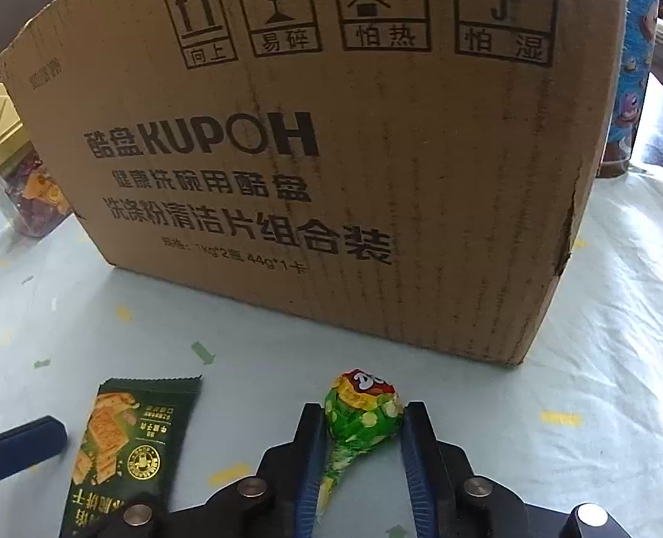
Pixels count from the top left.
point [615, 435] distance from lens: 0.097 metres.
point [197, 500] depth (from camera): 0.110 metres.
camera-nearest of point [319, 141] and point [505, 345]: Point [319, 141].
